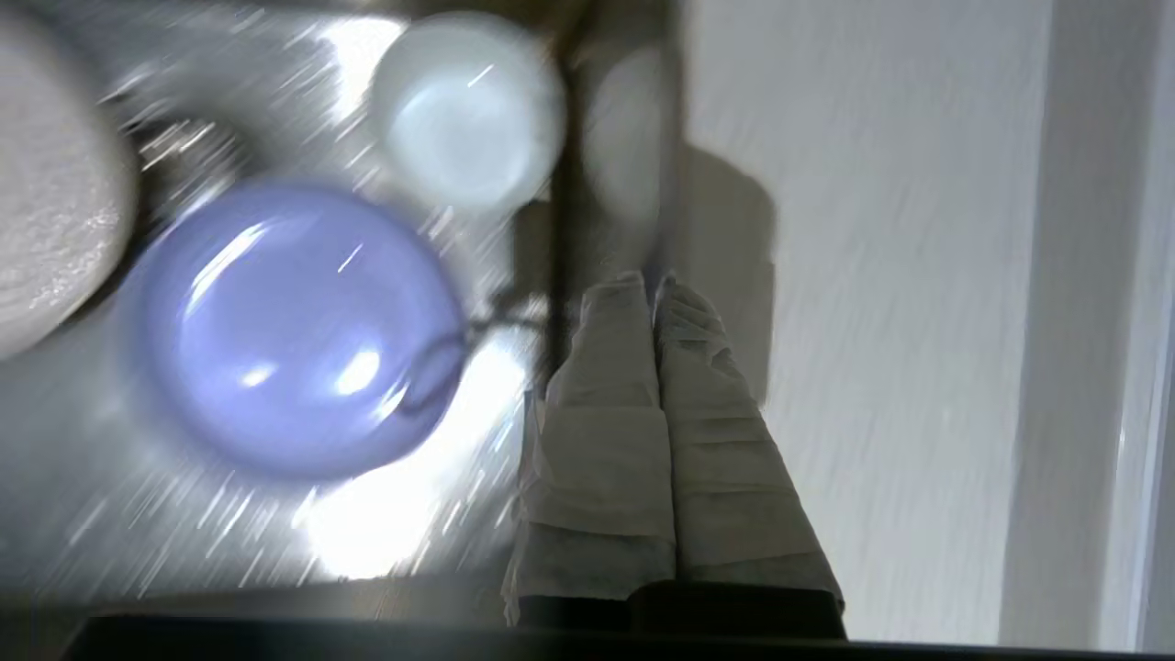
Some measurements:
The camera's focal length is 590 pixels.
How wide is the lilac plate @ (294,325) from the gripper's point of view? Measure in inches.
7.9 in
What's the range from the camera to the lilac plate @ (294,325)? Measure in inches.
15.2 in
